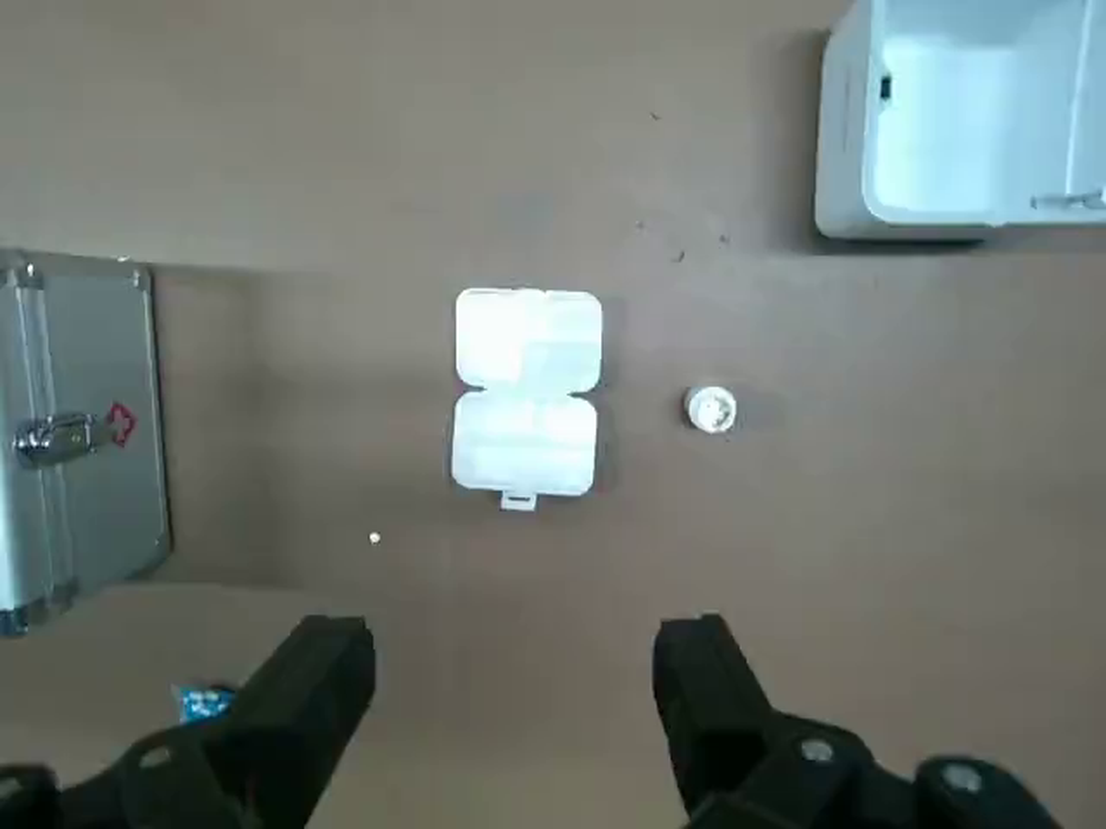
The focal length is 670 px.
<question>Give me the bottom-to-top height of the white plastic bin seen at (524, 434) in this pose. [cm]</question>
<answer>2.4</answer>
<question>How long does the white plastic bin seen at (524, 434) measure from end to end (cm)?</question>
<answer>16.5</answer>
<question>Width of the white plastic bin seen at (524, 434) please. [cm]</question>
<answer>9.6</answer>
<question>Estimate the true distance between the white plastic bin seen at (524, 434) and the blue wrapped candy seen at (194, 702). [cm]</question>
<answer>37.3</answer>
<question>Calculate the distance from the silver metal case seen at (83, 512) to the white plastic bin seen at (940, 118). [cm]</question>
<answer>66.4</answer>
